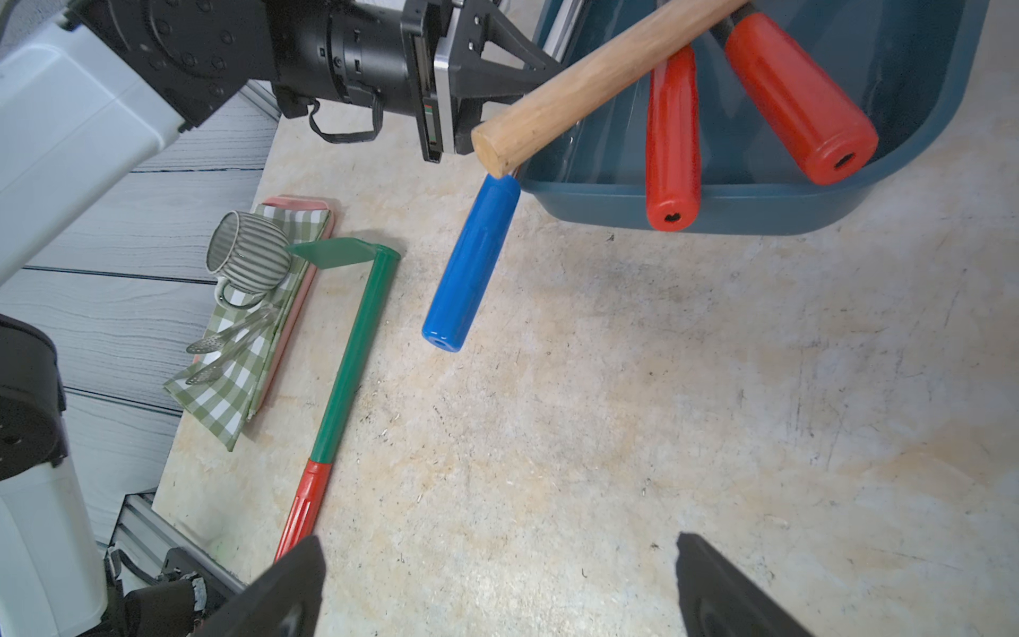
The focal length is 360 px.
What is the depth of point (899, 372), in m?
0.194
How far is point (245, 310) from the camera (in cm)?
53.3
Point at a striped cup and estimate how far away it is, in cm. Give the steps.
Position in the image: (245, 257)
Edges: (206, 254), (288, 270)
Size in the image = √((288 − 206)² + (270 − 254)²) = 84 px
Real size ≈ 11.2 cm
Distance from the camera = focal length × real size ÷ size in the image = 360 × 11.2 ÷ 84 = 48.0 cm
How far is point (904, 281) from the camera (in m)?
0.201
